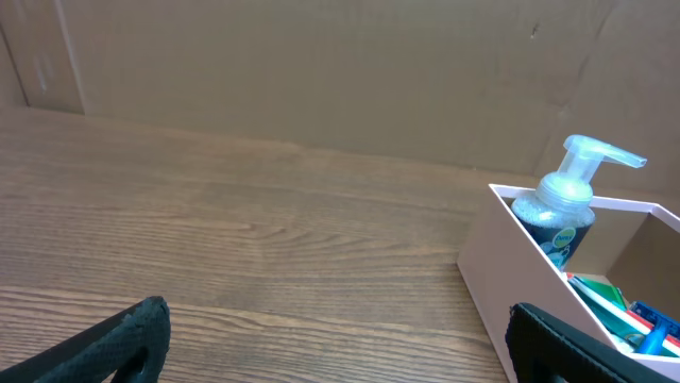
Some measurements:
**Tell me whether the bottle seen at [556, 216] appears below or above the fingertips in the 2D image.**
above

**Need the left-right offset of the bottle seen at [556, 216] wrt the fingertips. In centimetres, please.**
right: 18.6 cm

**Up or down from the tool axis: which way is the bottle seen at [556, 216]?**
down

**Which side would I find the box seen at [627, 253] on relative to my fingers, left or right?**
right

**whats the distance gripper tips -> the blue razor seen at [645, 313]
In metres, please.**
0.339 m

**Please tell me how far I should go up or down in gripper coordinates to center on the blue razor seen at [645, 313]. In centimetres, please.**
down: 15.2 cm

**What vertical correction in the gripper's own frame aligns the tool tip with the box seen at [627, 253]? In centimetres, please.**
down: 14.4 cm

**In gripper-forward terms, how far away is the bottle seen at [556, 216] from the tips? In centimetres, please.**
18.8 cm

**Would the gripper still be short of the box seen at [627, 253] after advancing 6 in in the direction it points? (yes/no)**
yes

